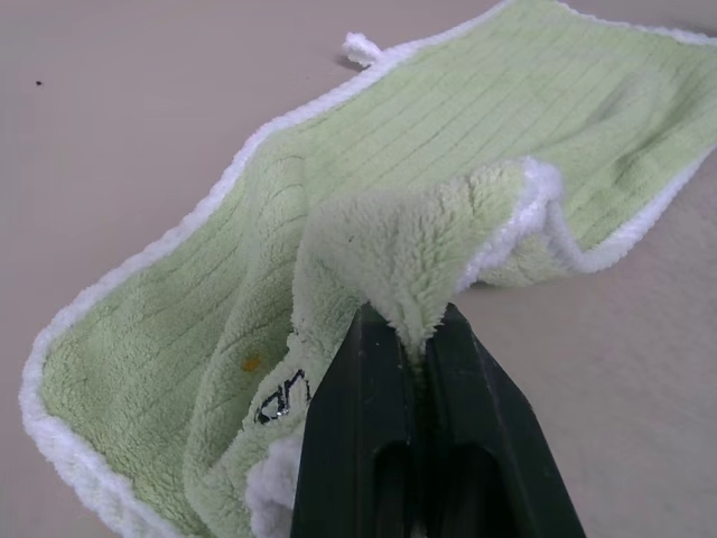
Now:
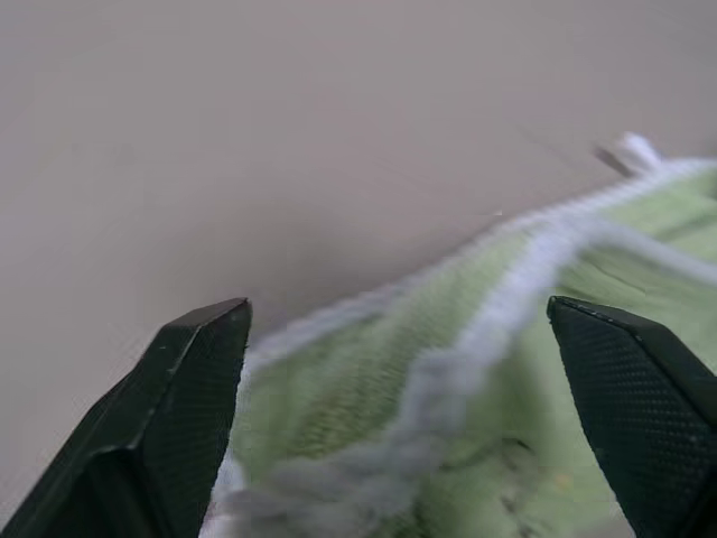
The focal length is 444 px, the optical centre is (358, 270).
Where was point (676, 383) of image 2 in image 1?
on the gripper
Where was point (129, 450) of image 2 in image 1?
on the gripper
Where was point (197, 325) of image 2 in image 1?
on the gripper
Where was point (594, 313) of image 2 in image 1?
on the gripper
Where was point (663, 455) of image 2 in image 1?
on the gripper
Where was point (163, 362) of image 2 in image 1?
on the gripper
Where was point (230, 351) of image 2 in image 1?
on the gripper
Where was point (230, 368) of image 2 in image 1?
on the gripper
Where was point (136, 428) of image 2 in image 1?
on the gripper
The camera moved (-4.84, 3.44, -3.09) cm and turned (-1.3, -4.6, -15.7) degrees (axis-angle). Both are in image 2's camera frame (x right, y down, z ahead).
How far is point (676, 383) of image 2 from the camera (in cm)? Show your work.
Same point in image 1: it moves with the camera, so can't triangulate
Depth by eye ≈ 6.4 cm
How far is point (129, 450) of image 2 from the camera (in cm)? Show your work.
Same point in image 1: it moves with the camera, so can't triangulate
Depth by eye ≈ 5.7 cm
